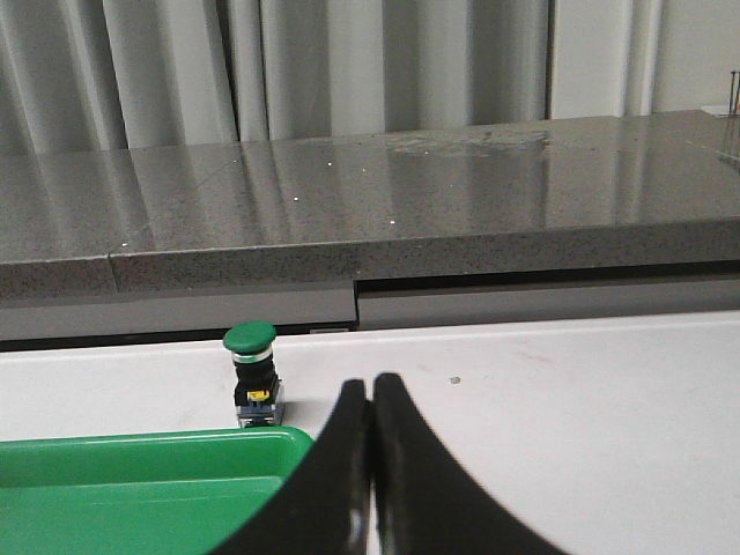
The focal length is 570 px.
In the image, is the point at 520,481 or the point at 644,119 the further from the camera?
the point at 644,119

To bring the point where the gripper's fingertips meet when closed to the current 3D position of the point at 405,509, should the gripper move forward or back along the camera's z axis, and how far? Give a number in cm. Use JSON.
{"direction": "back", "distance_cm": 4.7}

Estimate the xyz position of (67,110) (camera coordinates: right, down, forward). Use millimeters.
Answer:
(-589, -303, 1133)

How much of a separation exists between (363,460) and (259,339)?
0.340 meters

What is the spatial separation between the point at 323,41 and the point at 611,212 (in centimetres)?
73.9

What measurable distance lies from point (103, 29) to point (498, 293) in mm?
934

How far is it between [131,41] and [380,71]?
0.466 meters

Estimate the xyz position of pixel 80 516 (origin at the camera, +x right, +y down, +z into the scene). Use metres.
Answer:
(-0.183, 0.161, 0.367)

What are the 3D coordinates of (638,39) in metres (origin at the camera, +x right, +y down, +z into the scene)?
(0.482, -0.396, 1.016)

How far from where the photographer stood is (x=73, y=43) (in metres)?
1.072

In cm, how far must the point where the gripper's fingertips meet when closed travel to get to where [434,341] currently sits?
42.7

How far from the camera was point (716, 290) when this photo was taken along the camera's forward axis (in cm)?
54.4

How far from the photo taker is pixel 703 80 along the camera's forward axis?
1.034 meters

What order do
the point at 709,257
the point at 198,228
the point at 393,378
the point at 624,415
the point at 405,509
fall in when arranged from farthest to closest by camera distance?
1. the point at 198,228
2. the point at 709,257
3. the point at 624,415
4. the point at 393,378
5. the point at 405,509

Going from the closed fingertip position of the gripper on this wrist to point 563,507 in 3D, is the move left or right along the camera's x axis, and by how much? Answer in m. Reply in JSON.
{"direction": "right", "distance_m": 0.116}

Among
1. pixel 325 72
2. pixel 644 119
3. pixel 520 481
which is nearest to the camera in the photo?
pixel 520 481

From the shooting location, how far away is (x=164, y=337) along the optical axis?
22.83 inches

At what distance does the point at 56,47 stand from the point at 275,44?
0.424 meters

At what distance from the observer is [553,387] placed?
456 mm

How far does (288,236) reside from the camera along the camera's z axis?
0.549 m

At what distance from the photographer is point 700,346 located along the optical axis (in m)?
0.498

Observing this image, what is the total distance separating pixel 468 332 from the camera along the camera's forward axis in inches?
21.57

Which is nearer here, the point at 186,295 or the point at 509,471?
the point at 509,471

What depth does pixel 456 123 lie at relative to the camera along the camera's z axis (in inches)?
43.50

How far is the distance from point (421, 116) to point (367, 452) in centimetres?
109.9

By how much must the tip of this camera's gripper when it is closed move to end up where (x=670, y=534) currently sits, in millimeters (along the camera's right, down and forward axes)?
(168, 120, 206)

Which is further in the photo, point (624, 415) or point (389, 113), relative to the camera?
point (389, 113)
